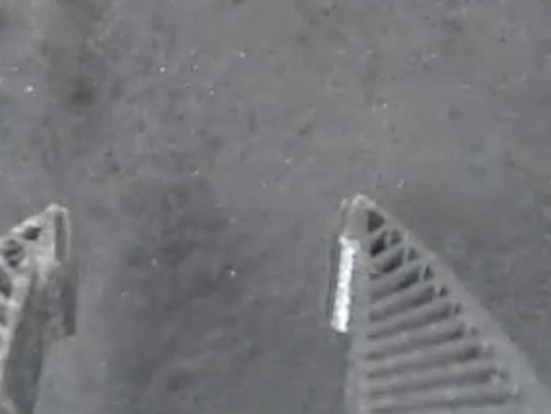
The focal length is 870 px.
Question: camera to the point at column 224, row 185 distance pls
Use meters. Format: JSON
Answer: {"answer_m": 0.147}

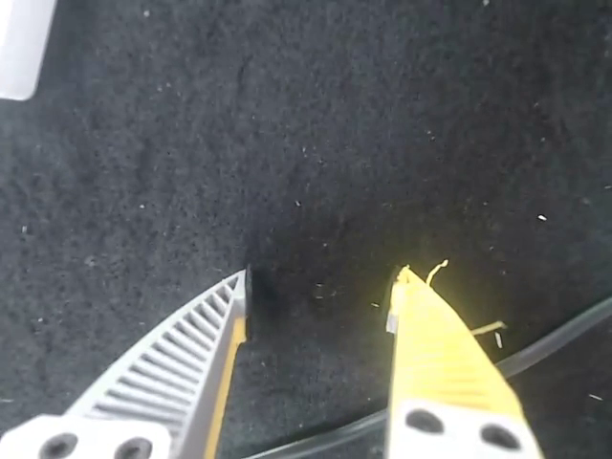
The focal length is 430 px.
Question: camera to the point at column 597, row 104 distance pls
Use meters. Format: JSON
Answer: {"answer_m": 0.114}

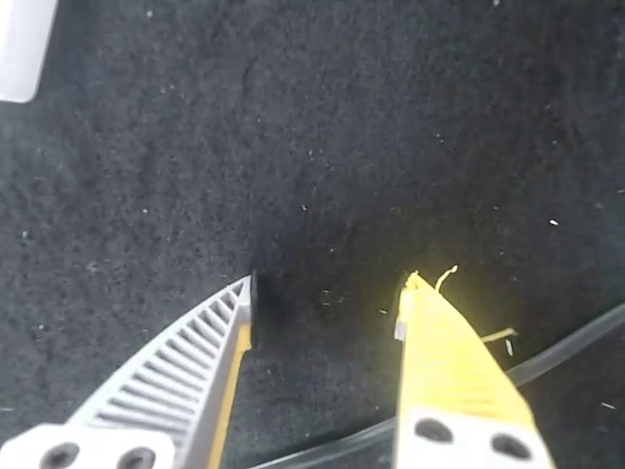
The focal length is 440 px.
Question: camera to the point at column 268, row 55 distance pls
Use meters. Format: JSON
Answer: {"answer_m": 0.112}

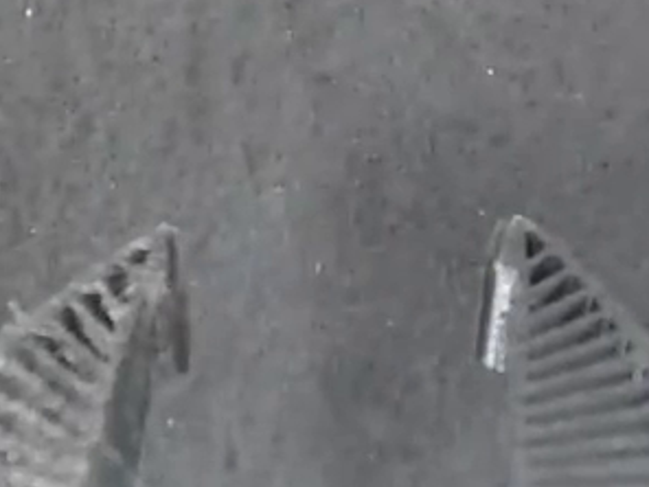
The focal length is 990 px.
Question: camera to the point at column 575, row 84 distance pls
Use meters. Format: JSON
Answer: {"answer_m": 0.151}

